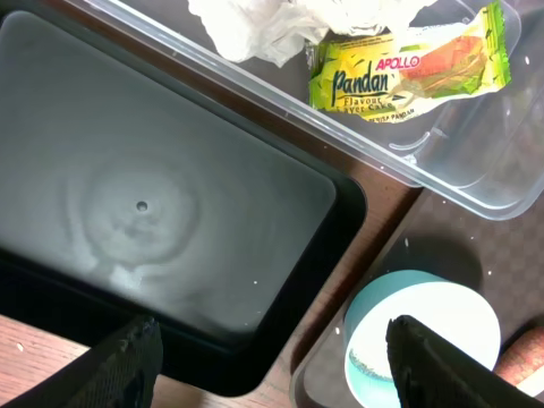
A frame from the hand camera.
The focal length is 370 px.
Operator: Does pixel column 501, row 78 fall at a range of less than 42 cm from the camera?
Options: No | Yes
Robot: Yes
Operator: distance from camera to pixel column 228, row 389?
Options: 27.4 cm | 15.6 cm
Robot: 27.4 cm
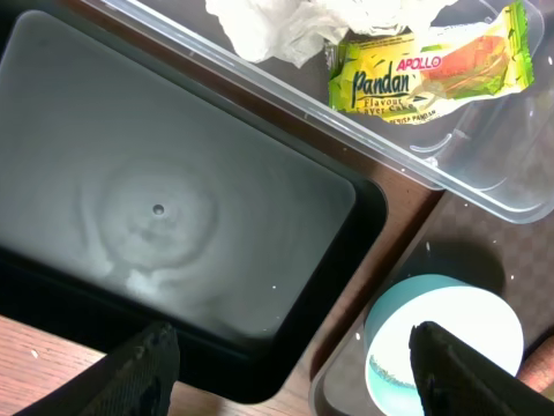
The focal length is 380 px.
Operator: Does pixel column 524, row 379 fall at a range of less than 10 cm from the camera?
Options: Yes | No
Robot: No
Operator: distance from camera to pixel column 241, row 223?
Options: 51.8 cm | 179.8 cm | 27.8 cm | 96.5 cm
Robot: 27.8 cm
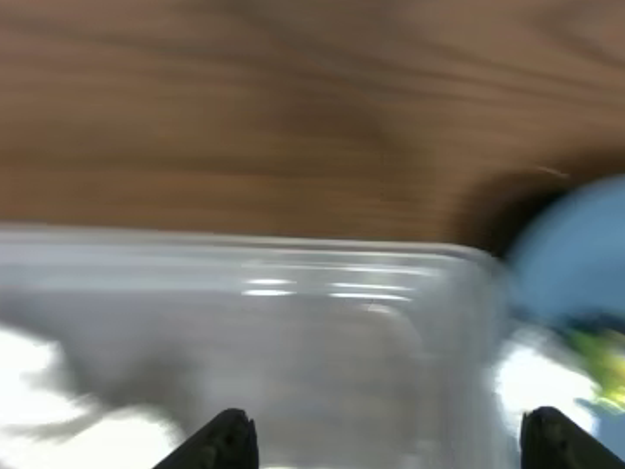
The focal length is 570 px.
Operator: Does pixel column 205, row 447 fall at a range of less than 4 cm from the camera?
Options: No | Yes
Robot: No
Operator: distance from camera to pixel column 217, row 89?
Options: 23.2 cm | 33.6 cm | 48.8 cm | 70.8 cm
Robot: 33.6 cm
